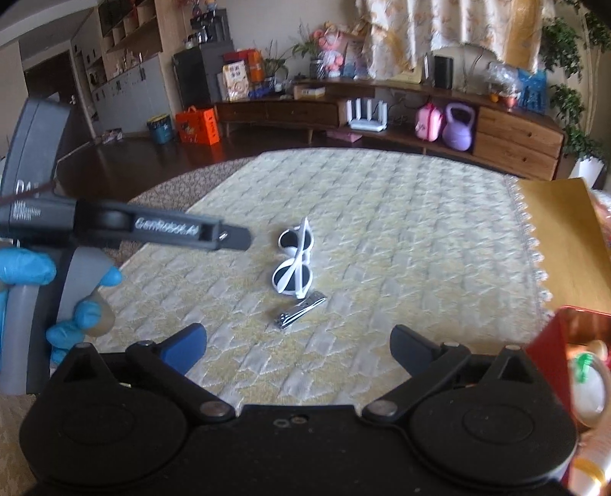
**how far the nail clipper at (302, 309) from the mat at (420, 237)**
approximately 182 mm

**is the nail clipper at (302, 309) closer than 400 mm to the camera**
yep

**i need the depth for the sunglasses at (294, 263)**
approximately 293 mm

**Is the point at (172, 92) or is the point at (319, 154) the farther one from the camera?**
the point at (172, 92)

